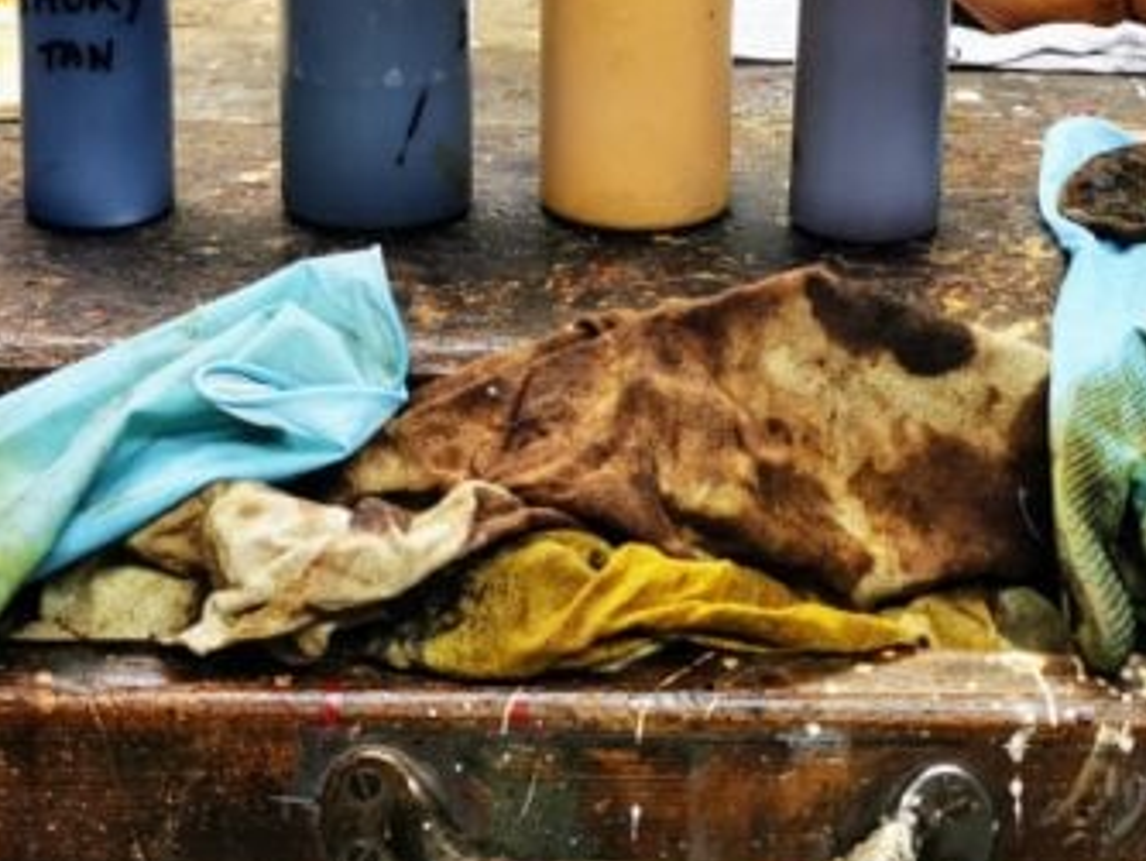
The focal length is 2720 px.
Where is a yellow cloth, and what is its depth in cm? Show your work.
Pixel: (643, 615)
Opposite edges: (382, 636), (993, 615)
Span in the image = √((993 − 382)² + (636 − 615)²) = 611 px
Real span ≈ 15.8 cm
Depth = focal length × real span ÷ span in the image = 2720 × 15.8 ÷ 611 = 70.3 cm
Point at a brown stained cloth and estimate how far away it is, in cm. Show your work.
Pixel: (763, 433)
Opposite edges: (392, 420), (1044, 454)
Span in the image = √((1044 − 392)² + (454 − 420)²) = 653 px
Real span ≈ 18.1 cm
Depth = focal length × real span ÷ span in the image = 2720 × 18.1 ÷ 653 = 75.4 cm
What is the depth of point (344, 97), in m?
0.881
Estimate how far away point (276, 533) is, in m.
0.706
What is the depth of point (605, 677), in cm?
69.5
